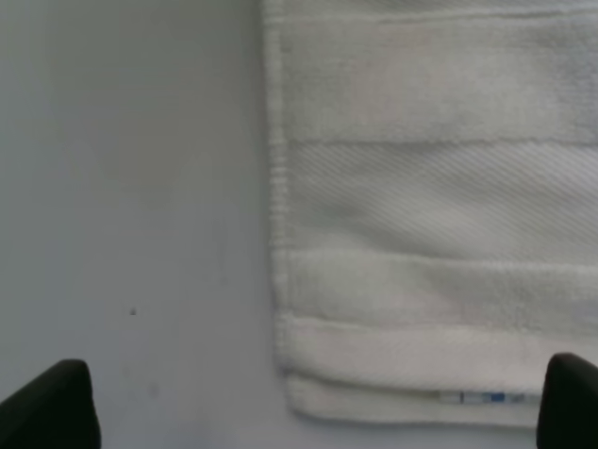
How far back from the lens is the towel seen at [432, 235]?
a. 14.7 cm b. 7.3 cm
a.
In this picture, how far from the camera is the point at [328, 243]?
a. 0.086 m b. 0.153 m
b.
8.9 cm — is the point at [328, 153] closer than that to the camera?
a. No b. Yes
a.
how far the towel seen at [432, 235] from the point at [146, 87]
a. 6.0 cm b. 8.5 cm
b.
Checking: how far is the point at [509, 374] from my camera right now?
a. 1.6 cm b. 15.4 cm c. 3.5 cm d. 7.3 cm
b.
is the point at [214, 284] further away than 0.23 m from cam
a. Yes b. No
b.
